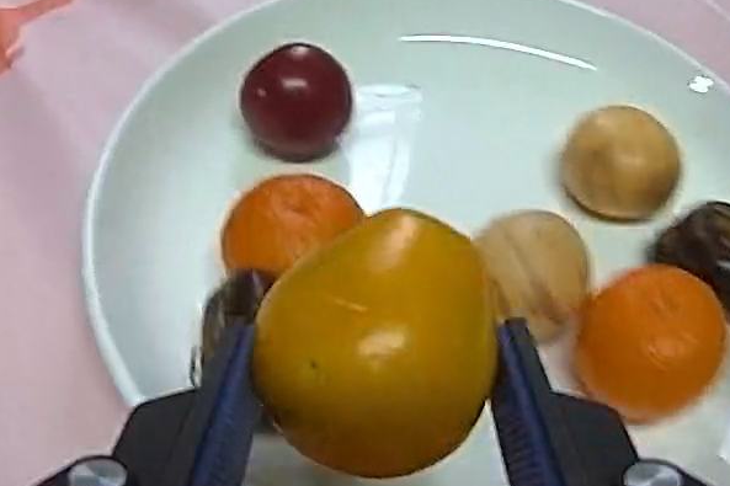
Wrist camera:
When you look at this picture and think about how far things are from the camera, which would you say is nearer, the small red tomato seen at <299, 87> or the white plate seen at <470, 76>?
the small red tomato
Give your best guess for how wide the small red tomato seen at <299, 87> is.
0.039 m
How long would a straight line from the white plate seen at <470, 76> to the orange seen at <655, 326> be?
0.148 m
